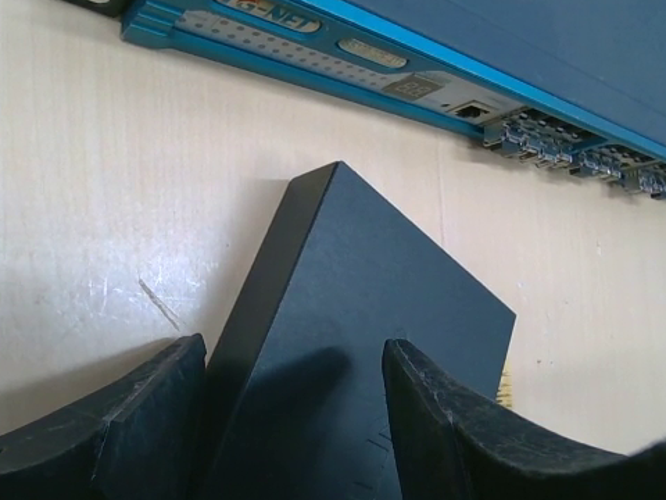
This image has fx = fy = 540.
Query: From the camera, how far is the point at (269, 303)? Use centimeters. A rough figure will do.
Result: The point at (269, 303) sits about 14 centimeters away.
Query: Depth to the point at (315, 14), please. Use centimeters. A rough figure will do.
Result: The camera is 14 centimeters from the point at (315, 14).
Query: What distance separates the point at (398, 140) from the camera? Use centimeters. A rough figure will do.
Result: I'd estimate 21 centimeters.
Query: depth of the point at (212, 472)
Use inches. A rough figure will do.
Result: I'd estimate 5 inches.
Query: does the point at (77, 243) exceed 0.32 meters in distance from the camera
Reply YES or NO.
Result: NO
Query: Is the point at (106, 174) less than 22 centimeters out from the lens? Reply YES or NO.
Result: YES
